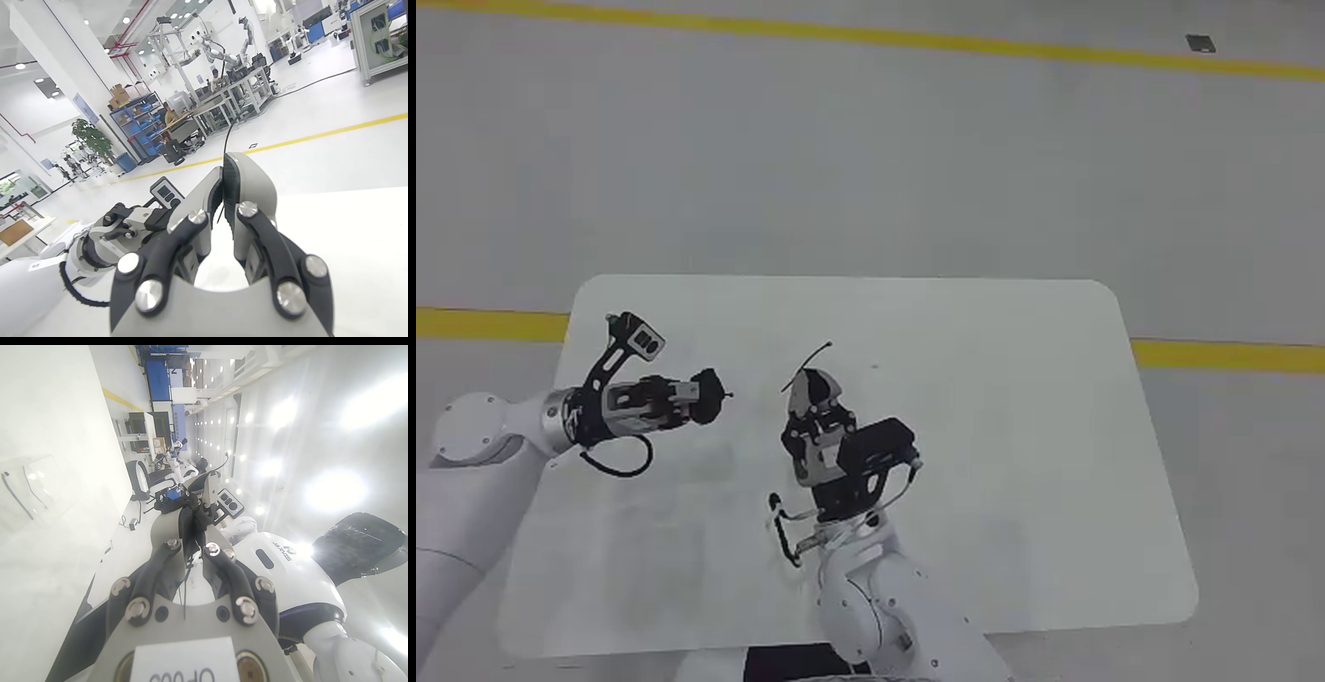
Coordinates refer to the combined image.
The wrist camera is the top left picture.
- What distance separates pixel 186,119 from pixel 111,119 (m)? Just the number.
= 2.09
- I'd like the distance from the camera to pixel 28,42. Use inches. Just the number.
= 173
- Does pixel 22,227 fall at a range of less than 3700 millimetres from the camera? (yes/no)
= Yes
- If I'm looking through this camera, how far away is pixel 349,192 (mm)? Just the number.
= 409
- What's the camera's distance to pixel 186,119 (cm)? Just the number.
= 430
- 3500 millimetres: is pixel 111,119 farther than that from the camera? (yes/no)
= Yes
